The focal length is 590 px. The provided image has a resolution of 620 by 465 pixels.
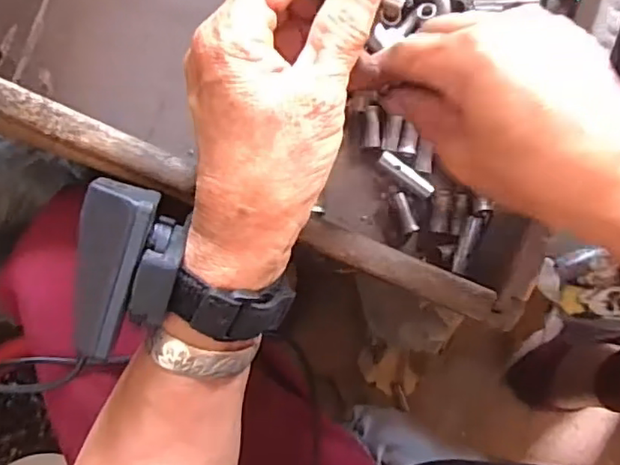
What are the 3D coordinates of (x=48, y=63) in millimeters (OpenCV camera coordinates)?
(-158, -102, 354)

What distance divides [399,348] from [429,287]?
495 mm

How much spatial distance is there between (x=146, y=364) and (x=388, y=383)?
0.556 metres

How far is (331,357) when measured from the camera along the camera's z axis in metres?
0.774

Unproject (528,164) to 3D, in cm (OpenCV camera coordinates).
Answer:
(8.3, -2.6, 23.0)

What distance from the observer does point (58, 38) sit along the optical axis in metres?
0.354

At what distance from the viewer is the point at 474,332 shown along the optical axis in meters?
0.758

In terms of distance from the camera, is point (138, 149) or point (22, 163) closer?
point (138, 149)

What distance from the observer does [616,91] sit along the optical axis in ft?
0.792

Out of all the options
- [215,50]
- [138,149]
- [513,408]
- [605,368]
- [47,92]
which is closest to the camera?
[215,50]

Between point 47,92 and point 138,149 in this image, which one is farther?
point 47,92

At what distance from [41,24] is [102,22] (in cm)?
3.5

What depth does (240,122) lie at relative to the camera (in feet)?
0.753

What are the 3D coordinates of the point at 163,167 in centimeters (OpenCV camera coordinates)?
(-7.0, -3.1, 28.2)

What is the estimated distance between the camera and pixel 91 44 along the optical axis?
1.180ft

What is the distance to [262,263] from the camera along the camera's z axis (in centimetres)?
24.1

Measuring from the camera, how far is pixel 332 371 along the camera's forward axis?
0.775 meters

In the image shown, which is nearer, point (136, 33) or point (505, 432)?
point (136, 33)

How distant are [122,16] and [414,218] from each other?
21.8 centimetres

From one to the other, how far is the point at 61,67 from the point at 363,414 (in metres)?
0.349

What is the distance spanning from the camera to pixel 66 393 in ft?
1.107

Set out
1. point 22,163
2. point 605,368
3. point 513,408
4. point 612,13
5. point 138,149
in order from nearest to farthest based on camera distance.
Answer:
point 138,149, point 612,13, point 22,163, point 605,368, point 513,408

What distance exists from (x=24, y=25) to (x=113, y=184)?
160 mm
